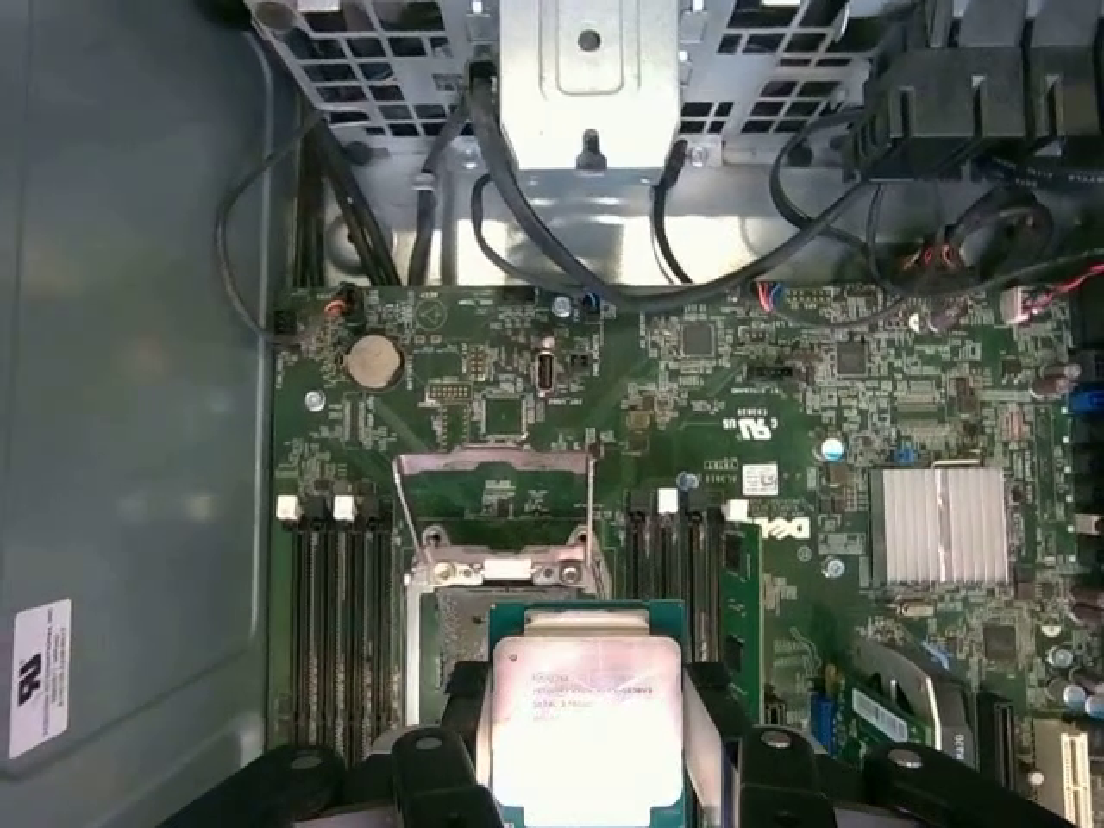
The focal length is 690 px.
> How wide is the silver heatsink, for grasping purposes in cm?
4.7
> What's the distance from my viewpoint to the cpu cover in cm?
25.8
